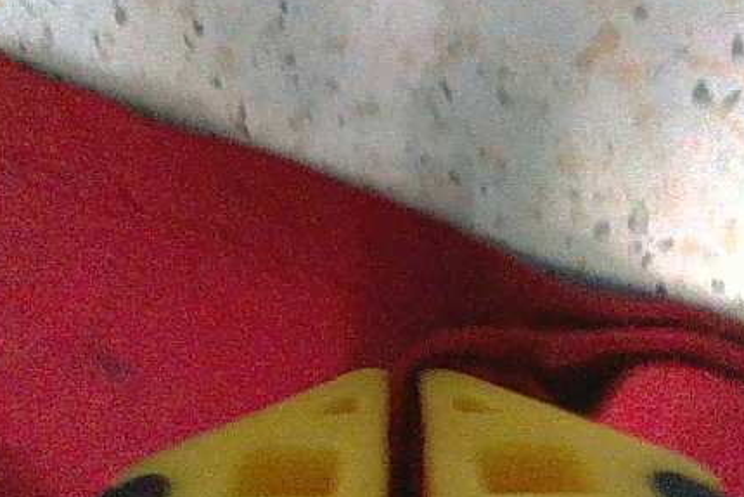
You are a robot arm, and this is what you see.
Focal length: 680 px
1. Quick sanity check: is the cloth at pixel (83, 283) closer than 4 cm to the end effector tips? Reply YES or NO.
NO.
